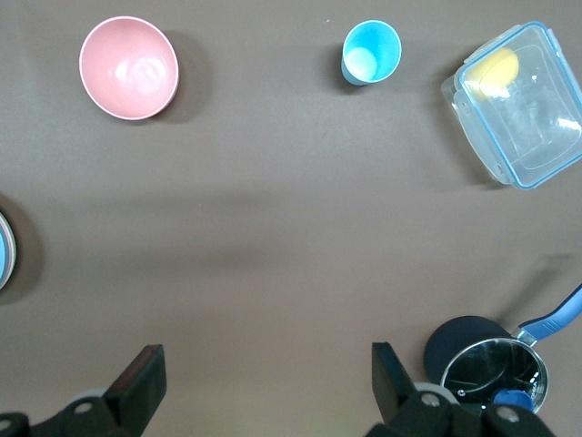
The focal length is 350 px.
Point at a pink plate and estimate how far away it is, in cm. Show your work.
Pixel: (128, 63)
Edge pixels: (79, 68), (177, 68)
Span in pixels = 177 - 79 = 98 px
Actual span ≈ 13.4 cm
Depth = focal length · actual span / span in pixels = 350 · 13.4 / 98 = 47.9 cm
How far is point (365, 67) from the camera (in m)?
0.533
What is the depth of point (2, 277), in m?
0.550
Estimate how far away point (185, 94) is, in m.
0.541
